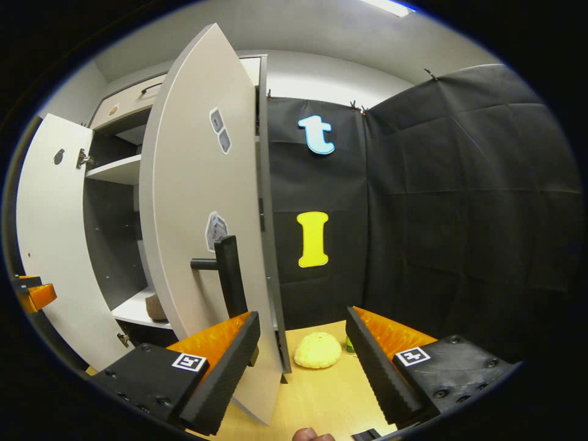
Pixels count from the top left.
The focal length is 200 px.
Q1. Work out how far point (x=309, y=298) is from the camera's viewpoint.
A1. 101 centimeters

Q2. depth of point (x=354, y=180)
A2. 108 centimeters

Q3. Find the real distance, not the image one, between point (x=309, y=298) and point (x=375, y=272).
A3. 42 centimeters

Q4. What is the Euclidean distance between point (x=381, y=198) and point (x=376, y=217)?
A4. 13 centimeters

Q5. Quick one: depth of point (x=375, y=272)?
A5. 105 centimeters

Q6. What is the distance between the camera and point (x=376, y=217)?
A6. 105 centimeters

